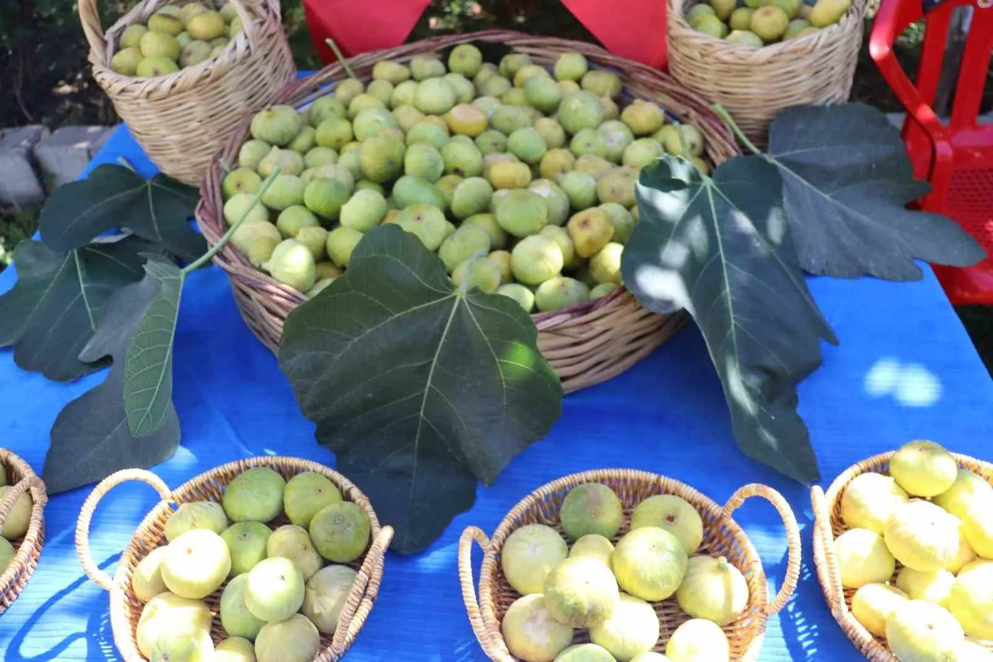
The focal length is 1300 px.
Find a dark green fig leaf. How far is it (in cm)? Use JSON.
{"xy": [735, 293], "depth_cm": 98.3}
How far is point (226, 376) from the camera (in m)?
1.088
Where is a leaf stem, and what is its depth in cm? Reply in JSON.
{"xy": [233, 228], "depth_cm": 101.6}
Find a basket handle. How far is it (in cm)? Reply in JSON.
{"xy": [789, 537], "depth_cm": 82.5}
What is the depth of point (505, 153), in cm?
113.7
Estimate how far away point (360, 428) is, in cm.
95.3
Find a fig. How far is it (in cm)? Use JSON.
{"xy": [650, 562], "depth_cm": 82.8}
